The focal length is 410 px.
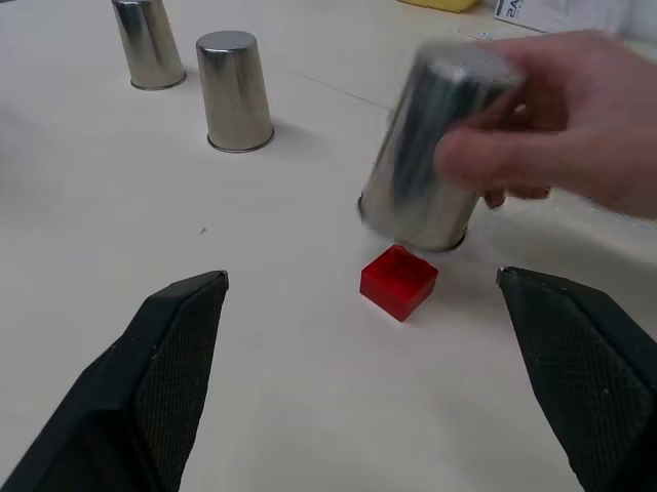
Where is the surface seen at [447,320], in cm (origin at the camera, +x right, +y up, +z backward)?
(6.3, -3.9, -20.6)

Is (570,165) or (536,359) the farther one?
(570,165)

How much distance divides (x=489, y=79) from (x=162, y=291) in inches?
4.94

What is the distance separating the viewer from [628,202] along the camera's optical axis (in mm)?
126

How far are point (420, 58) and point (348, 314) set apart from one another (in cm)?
12.3

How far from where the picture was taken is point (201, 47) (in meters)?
0.274

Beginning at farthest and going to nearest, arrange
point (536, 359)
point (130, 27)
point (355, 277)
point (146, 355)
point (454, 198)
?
point (130, 27), point (355, 277), point (454, 198), point (536, 359), point (146, 355)

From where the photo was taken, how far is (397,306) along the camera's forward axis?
0.200 m

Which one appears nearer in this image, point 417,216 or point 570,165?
point 570,165

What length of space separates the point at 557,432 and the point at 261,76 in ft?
0.946

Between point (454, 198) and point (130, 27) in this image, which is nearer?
point (454, 198)

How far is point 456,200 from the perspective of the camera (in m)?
0.169

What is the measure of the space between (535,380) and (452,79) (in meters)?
0.103

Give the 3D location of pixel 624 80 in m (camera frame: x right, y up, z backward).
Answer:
(0.099, 0.054, -0.130)

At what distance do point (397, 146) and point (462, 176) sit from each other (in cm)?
3.7

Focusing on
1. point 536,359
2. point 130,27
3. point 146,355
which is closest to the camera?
point 146,355

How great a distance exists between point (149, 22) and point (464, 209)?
13.46 inches

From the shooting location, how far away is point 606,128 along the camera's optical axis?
12.5 cm

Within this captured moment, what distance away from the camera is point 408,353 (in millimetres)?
193

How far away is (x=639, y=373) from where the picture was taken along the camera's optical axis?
0.059 meters

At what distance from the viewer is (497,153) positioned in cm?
13.4

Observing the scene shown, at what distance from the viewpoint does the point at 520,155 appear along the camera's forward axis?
0.131 m

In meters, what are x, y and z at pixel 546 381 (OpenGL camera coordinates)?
(0.046, -0.028, -0.082)
